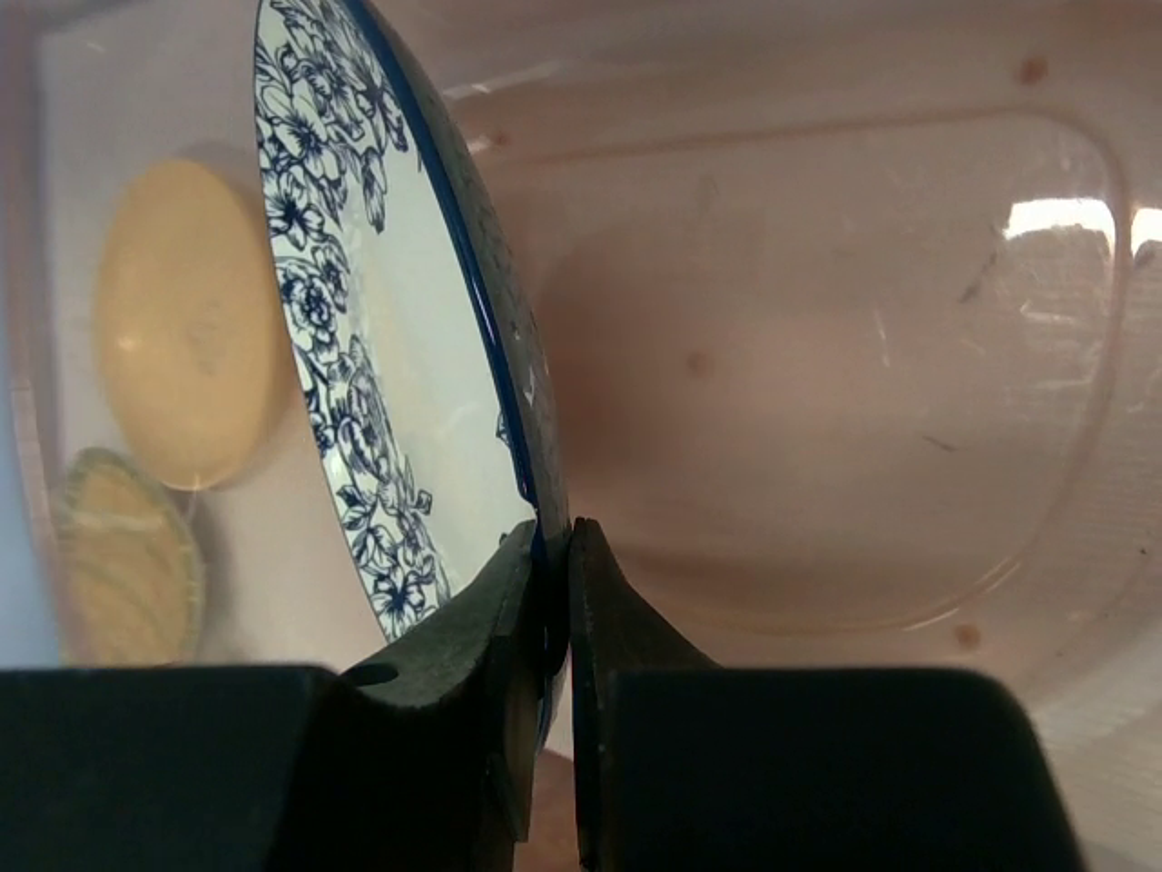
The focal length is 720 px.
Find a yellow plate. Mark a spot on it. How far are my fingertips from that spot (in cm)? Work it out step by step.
Where the fingertips would meet: at (559, 534), depth ≈ 14.9 cm
Yellow plate: at (187, 313), depth ≈ 46.0 cm
Forward = object depth − fingertip depth = 46.0 − 14.9 = 31.1 cm
Right of the fingertips ≈ -25.1 cm
Down from the fingertips ≈ -10.2 cm
Straight-line distance = √(forward² + right² + down²) = √(31.1² + (-25.1)² + (-10.2)²) = 41.2 cm
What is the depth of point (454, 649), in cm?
8.1
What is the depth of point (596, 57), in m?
0.29
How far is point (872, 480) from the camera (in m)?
0.25
